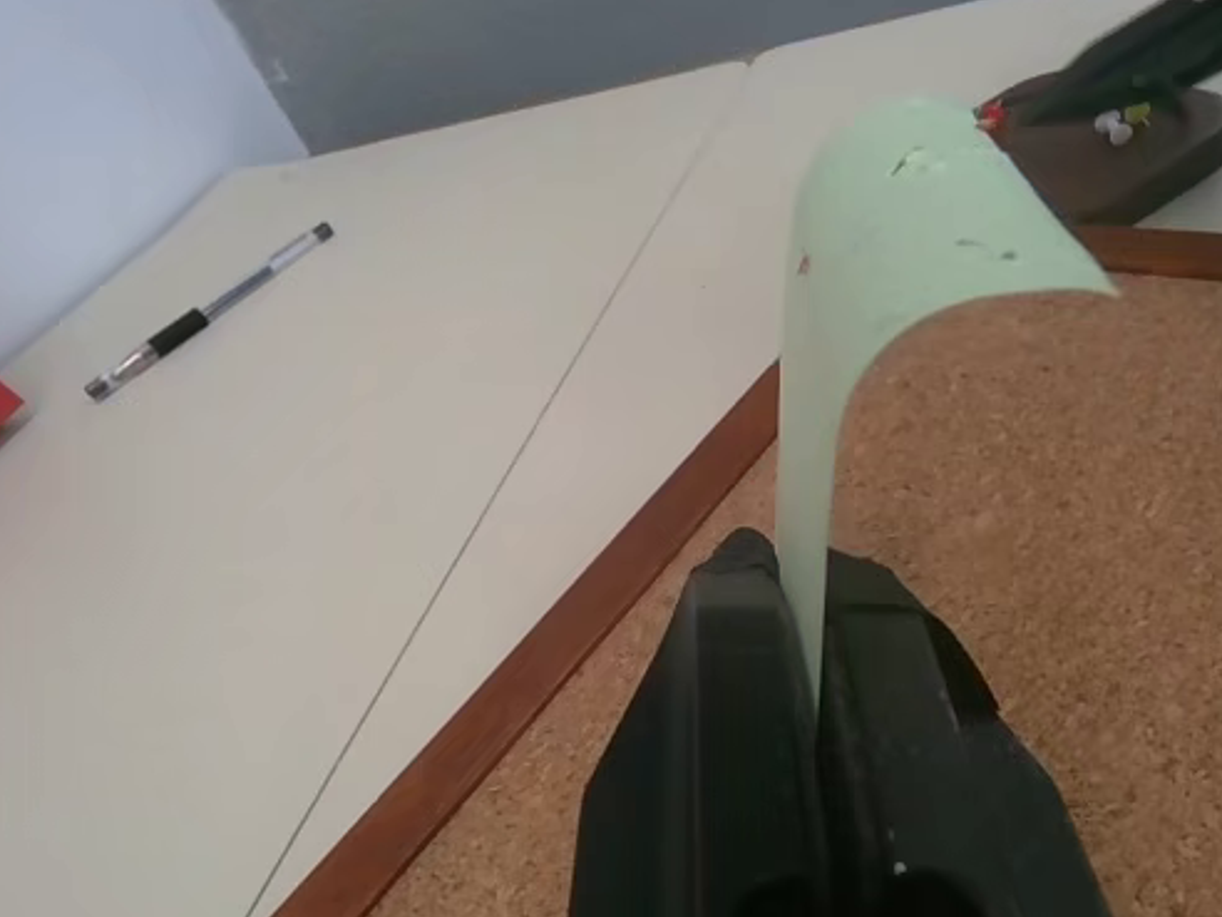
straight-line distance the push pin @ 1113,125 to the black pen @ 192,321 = 16.3 inches
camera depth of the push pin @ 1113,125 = 11.4 inches
